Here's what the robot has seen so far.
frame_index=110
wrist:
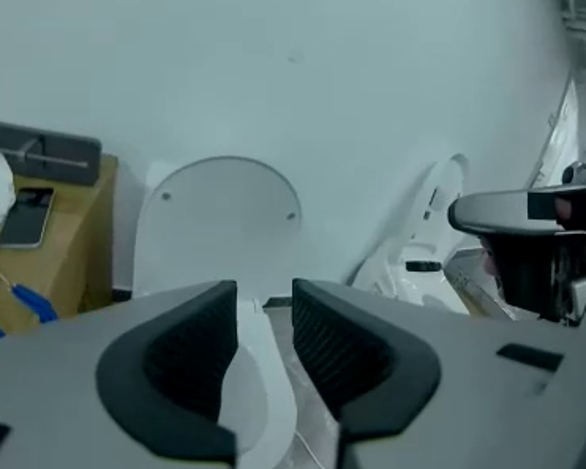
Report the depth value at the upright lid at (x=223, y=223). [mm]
500
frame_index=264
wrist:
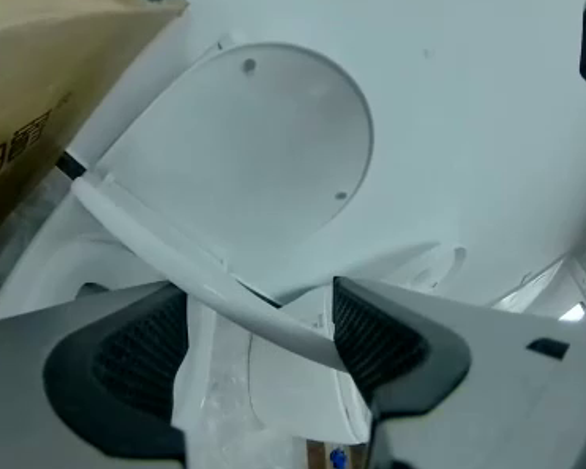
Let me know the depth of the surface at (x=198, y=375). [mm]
402
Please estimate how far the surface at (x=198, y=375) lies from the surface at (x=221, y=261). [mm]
226
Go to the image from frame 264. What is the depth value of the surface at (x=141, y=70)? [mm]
391
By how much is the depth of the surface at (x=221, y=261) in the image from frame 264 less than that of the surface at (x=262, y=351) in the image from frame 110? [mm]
99
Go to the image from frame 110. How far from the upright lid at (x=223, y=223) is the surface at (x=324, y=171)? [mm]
445
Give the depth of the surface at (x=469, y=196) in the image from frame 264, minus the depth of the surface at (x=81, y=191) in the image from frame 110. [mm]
460
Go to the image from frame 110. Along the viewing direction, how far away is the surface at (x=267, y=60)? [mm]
503
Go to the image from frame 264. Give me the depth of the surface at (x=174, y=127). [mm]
282
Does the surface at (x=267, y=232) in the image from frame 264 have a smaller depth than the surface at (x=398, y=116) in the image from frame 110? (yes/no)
Yes.
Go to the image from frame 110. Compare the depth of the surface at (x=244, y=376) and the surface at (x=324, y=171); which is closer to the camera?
surface at (x=244, y=376)
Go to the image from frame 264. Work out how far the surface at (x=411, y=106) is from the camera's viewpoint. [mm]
544
